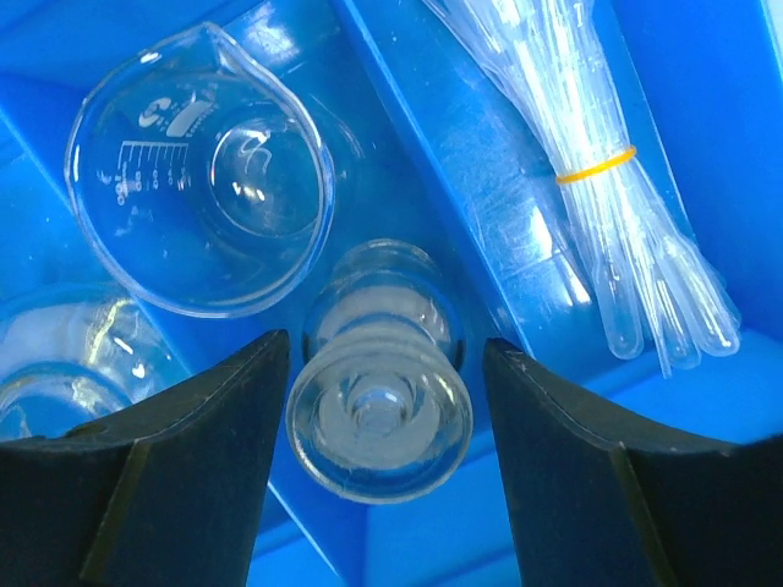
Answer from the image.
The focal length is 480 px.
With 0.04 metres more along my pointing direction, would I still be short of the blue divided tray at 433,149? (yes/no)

yes

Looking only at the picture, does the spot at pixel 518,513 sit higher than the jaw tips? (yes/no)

no

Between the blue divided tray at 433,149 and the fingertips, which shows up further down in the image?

the fingertips

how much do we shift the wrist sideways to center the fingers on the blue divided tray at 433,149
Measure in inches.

right: 0.7 inches

